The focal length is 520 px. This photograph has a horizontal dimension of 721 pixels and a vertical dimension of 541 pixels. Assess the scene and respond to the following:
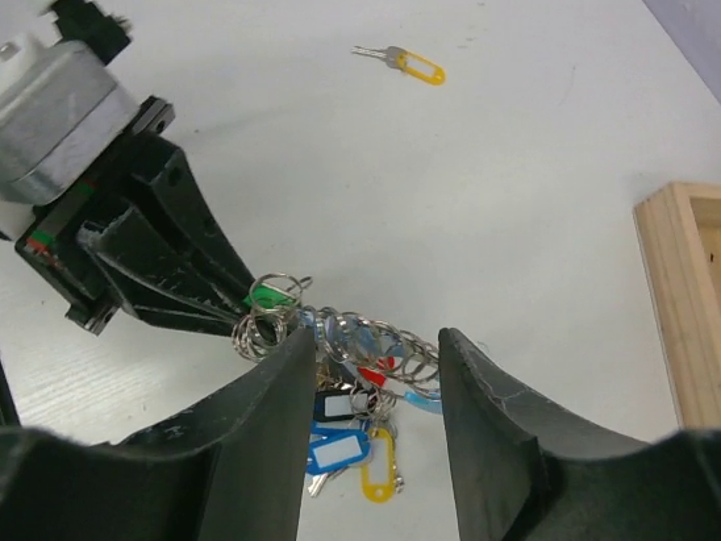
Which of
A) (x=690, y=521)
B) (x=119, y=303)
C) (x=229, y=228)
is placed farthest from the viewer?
(x=229, y=228)

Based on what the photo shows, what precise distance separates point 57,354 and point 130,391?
0.176 feet

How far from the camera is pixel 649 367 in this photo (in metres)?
0.409

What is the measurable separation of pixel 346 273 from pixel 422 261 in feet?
0.205

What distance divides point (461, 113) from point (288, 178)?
0.569ft

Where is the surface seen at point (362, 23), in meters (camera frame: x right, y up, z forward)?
(0.002, 0.233, 0.487)

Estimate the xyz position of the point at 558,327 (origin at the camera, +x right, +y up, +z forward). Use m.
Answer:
(0.161, -0.046, 0.408)

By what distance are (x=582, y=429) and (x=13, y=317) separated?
0.377 m

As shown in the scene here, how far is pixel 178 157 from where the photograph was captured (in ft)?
0.653

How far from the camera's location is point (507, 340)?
397 mm

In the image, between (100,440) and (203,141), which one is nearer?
(100,440)

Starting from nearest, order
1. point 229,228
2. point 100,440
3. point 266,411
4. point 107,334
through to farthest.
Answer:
point 266,411
point 100,440
point 107,334
point 229,228

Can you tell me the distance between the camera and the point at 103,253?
184 mm

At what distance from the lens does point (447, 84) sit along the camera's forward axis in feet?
1.570

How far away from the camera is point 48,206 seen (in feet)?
0.607

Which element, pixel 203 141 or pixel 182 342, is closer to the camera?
pixel 182 342

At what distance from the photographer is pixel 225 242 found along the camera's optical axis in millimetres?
235

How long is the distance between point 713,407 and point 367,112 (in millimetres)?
360

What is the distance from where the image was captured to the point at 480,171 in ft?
1.475

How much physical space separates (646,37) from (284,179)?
44.0 cm

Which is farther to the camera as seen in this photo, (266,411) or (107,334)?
(107,334)

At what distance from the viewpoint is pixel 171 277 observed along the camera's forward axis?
0.214 m

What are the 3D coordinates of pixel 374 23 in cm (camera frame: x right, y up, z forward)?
(1.4, 23.5, 49.0)
